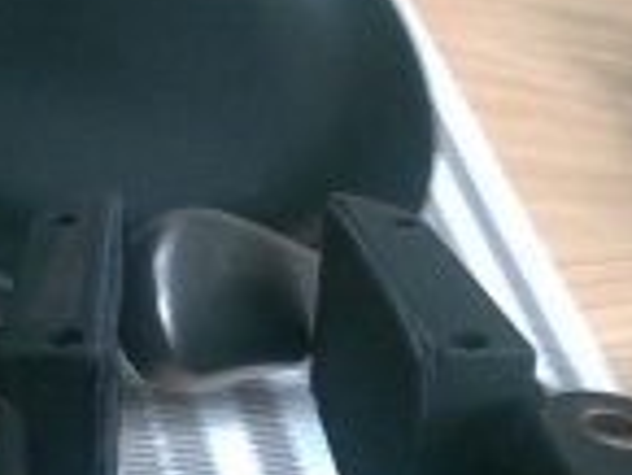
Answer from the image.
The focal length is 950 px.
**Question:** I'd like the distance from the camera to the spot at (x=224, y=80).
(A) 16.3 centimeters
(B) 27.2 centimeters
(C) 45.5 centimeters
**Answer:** B

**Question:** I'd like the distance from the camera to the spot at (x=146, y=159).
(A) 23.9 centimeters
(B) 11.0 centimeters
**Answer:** A

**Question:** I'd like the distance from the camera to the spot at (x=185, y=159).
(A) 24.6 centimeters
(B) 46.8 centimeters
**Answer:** A

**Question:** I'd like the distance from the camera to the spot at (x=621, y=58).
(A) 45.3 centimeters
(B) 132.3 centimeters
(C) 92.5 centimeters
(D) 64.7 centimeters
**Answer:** A

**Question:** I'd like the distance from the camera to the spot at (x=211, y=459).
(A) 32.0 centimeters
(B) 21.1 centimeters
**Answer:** B

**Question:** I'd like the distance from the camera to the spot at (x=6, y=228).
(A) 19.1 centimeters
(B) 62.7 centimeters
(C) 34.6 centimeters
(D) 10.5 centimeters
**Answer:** A

